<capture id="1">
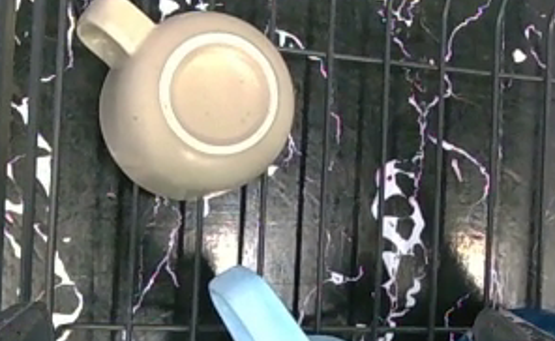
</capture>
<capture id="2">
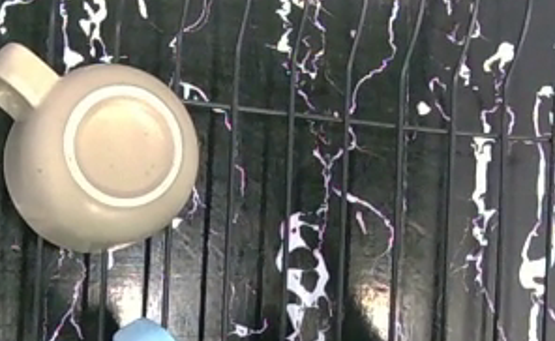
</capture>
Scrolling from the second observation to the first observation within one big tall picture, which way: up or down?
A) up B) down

B

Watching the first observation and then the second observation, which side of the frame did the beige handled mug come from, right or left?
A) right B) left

A

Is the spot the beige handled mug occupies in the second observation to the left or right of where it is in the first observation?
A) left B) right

A

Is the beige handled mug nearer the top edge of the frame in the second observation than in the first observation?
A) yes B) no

B

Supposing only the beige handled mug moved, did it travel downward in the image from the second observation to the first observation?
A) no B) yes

A

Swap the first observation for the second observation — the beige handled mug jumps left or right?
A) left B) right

A

